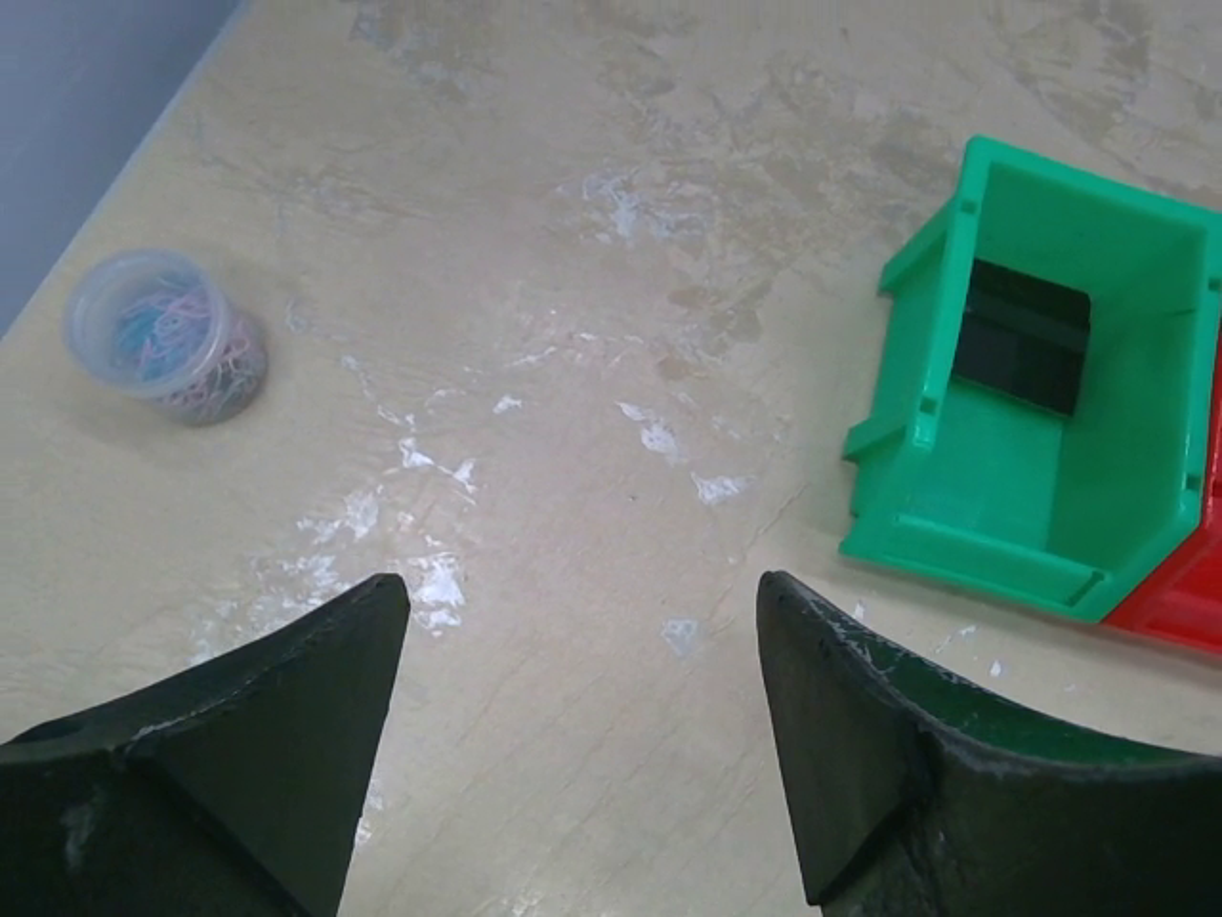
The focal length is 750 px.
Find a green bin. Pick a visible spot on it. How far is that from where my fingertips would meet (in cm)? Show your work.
Where the fingertips would meet: pixel (579, 590), depth: about 14.8 cm
Green bin: pixel (1003, 495), depth: about 36.4 cm
Forward = object depth - fingertip depth = 36.4 - 14.8 = 21.6 cm
Right of the fingertips: about 19.7 cm
Down from the fingertips: about -1.0 cm
Straight-line distance = sqrt(forward^2 + right^2 + down^2) = sqrt(21.6^2 + 19.7^2 + (-1.0)^2) = 29.3 cm
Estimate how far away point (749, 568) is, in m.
0.347
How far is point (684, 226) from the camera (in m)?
0.377
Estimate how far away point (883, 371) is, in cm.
36.5
